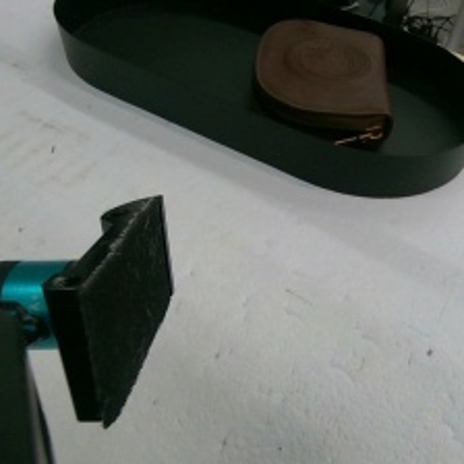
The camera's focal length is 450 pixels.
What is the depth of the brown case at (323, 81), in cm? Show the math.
Physical size ≈ 8.4 cm
Opposite edges: (256, 68), (388, 95)
Size in pixels = √((388 − 256)² + (95 − 68)²) = 135 px
Distance from the camera = focal length × physical size ÷ size in pixels = 450 × 8.4 ÷ 135 = 28.0 cm
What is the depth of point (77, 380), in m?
0.074
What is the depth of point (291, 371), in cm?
17.5
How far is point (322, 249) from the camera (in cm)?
21.7
